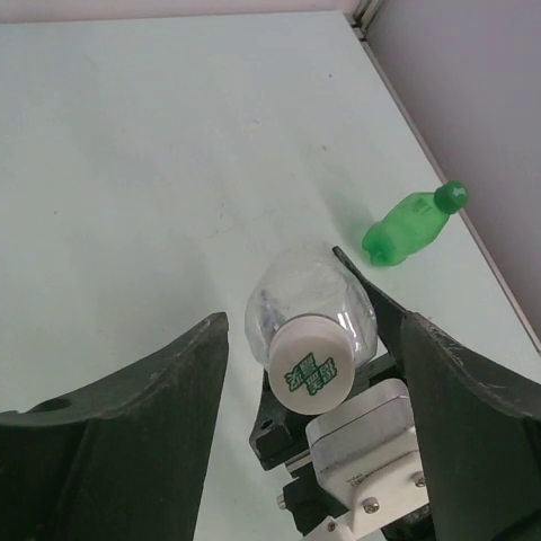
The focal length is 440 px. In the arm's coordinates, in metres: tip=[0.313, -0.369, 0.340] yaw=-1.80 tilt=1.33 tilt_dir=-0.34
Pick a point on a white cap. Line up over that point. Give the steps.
White cap: pixel (311, 371)
Where the gripper would land: (310, 328)
Error right in the image ≈ 0.003 m
Error up in the image ≈ -0.013 m
Image right, in the arm's axes = (cos(yaw), sin(yaw)) = (cos(-1.80), sin(-1.80)) = (-0.227, -0.974)
Image up, in the arm's axes = (-sin(yaw), cos(yaw)) = (0.974, -0.227)
Move = error right × image right + error up × image up = 0.003 × (-0.227, -0.974) + (-0.013) × (0.974, -0.227) = (-0.013, 0.000) m
Target = tip + move = (0.313, -0.369) + (-0.013, 0.000) = (0.300, -0.369) m
Length of the move = √((-0.013)² + 0.000²) = 0.013 m
Lined up already (within 0.02 m)? 0.013 < 0.02, so yes
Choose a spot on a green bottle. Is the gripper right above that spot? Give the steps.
Green bottle: pixel (411, 225)
Where the gripper would land: (310, 328)
Error right in the image ≈ 0.216 m
Error up in the image ≈ 0.209 m
Image right, in the arm's axes = (cos(yaw), sin(yaw)) = (cos(-1.80), sin(-1.80)) = (-0.227, -0.974)
Image up, in the arm's axes = (-sin(yaw), cos(yaw)) = (0.974, -0.227)
Move = error right × image right + error up × image up = 0.216 × (-0.227, -0.974) + 0.209 × (0.974, -0.227) = (0.155, -0.258) m
Target = tip + move = (0.313, -0.369) + (0.155, -0.258) = (0.468, -0.627) m
Length of the move = √(0.155² + (-0.258)²) = 0.301 m
Lined up (within 0.02 m)? 0.301 ≥ 0.02, so no
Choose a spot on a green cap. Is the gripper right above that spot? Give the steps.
Green cap: pixel (452, 196)
Where the gripper would land: (310, 328)
Error right in the image ≈ 0.223 m
Error up in the image ≈ 0.211 m
Image right, in the arm's axes = (cos(yaw), sin(yaw)) = (cos(-1.80), sin(-1.80)) = (-0.227, -0.974)
Image up, in the arm's axes = (-sin(yaw), cos(yaw)) = (0.974, -0.227)
Move = error right × image right + error up × image up = 0.223 × (-0.227, -0.974) + 0.211 × (0.974, -0.227) = (0.155, -0.265) m
Target = tip + move = (0.313, -0.369) + (0.155, -0.265) = (0.468, -0.634) m
Length of the move = √(0.155² + (-0.265)²) = 0.307 m
Lined up (within 0.02 m)? 0.307 ≥ 0.02, so no
